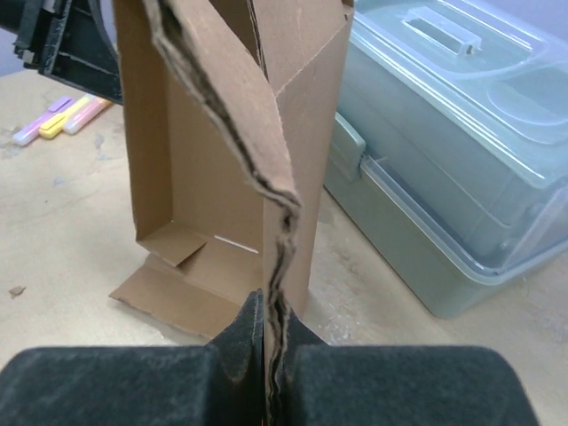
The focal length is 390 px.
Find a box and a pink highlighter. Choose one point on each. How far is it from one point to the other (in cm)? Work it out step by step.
Box: pixel (493, 115), depth ≈ 28.5 cm
Pink highlighter: pixel (26, 135), depth ≈ 57.5 cm
Offset across the image ≈ 53.9 cm
Depth offset = 57.5 - 28.5 = 29.0 cm
Distance = sqrt(offset across the image^2 + depth offset^2) = sqrt(53.9^2 + 29.0^2) = 61.2 cm
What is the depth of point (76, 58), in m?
0.335
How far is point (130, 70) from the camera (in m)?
0.321
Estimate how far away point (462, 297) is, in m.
0.353
